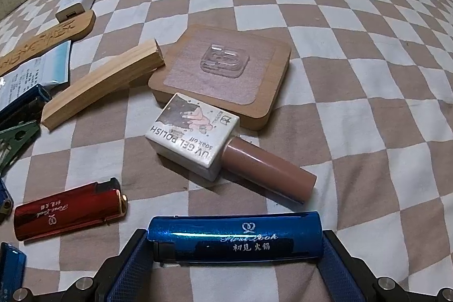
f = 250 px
<question>What's the length of the vector from the shiny blue lighter at pixel (289, 236) to the wooden stick at pixel (143, 58)? Use centimetres. Return JSON.</question>
<answer>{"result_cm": 12.5}</answer>
<question>which one is more distant the shiny blue lighter at pixel (289, 236) or the wooden stick at pixel (143, 58)
Return JSON.</question>
<answer>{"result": "wooden stick"}</answer>
<question>Tell me how wide the shiny blue lighter at pixel (289, 236) is. Use centimetres. Return JSON.</question>
<answer>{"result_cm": 2.1}</answer>
